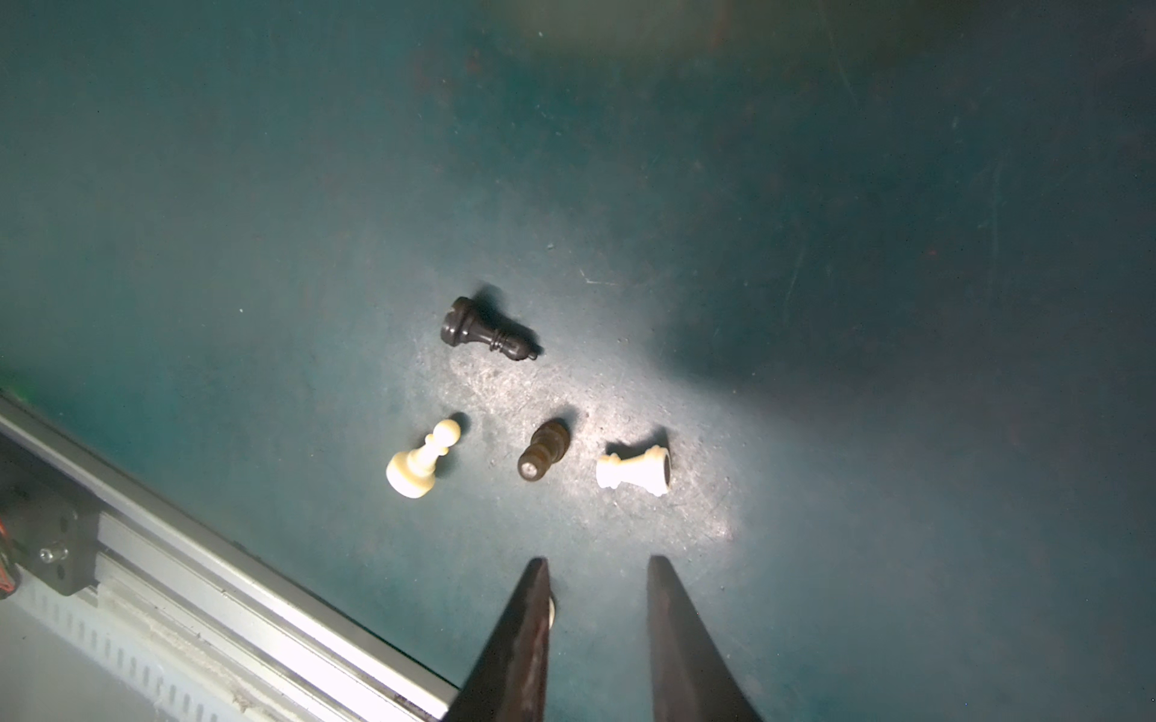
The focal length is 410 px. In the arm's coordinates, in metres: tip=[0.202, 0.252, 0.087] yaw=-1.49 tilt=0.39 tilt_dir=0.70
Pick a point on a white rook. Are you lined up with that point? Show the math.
White rook: at (636, 470)
Going straight down, the gripper lands at: (628, 464)
Error right in the picture ≈ 0.004 m
Error up in the picture ≈ -0.001 m
Picture right, in the arm's axes = (cos(yaw), sin(yaw)) = (cos(-1.49), sin(-1.49)) = (0.081, -0.997)
Picture up, in the arm's axes = (-sin(yaw), cos(yaw)) = (0.997, 0.081)
Move = error right × picture right + error up × picture up = 0.004 × (0.081, -0.997) + (-0.001) × (0.997, 0.081) = (-0.001, -0.004) m
Goal = tip + move = (0.202, 0.252) + (-0.001, -0.004) = (0.201, 0.248) m
Length of the move = √((-0.001)² + (-0.004)²) = 0.004 m
Lined up (within 0.02 m)? 0.004 < 0.02, so yes
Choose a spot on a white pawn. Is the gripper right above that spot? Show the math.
White pawn: at (422, 464)
Going straight down, the gripper lands at: (628, 464)
Error right in the picture ≈ -0.091 m
Error up in the picture ≈ -0.008 m
Picture right, in the arm's axes = (cos(yaw), sin(yaw)) = (cos(-1.49), sin(-1.49)) = (0.081, -0.997)
Picture up, in the arm's axes = (-sin(yaw), cos(yaw)) = (0.997, 0.081)
Move = error right × picture right + error up × picture up = -0.091 × (0.081, -0.997) + (-0.008) × (0.997, 0.081) = (-0.015, 0.090) m
Goal = tip + move = (0.202, 0.252) + (-0.015, 0.090) = (0.187, 0.342) m
Length of the move = √((-0.015)² + 0.090²) = 0.091 m
Lined up (within 0.02 m)? 0.091 ≥ 0.02, so no
